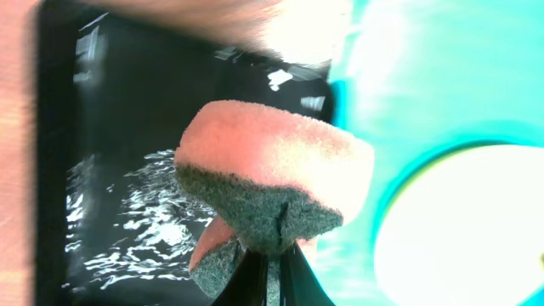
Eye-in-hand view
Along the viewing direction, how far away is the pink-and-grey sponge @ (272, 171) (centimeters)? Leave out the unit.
7.2
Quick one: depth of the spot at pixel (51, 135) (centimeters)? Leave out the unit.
20.7
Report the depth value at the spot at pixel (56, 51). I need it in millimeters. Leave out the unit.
188
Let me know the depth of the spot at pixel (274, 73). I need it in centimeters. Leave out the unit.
20.2
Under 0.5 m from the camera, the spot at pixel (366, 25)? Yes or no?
yes
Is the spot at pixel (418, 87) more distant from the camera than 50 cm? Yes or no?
no
